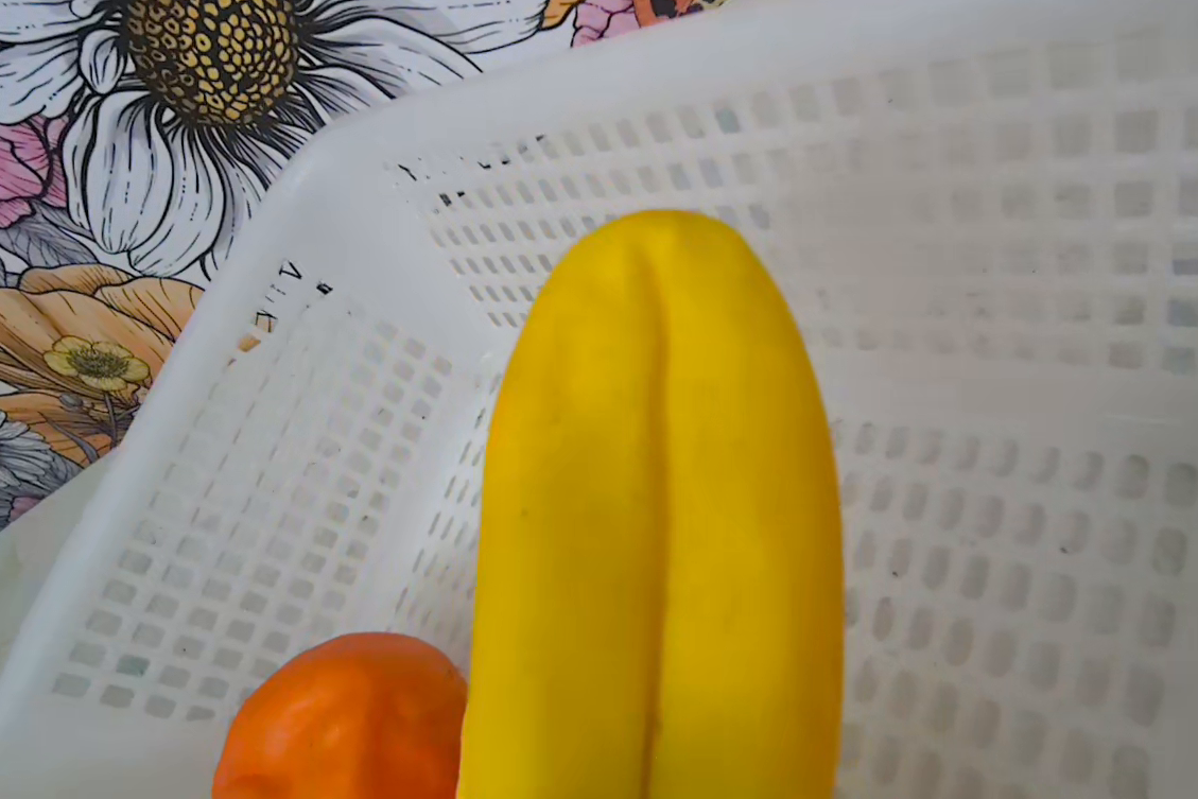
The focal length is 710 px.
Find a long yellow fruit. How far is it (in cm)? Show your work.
Position in the image: (652, 715)
Endpoints: (475, 618), (840, 647)
Apparent size = √((840 - 475)² + (647 - 618)²) = 366 px
Actual size ≈ 4.0 cm
Depth = focal length × actual size / apparent size = 710 × 4.0 / 366 = 7.8 cm
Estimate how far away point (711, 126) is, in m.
0.19
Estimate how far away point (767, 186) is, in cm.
19.1
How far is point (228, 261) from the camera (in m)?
0.28
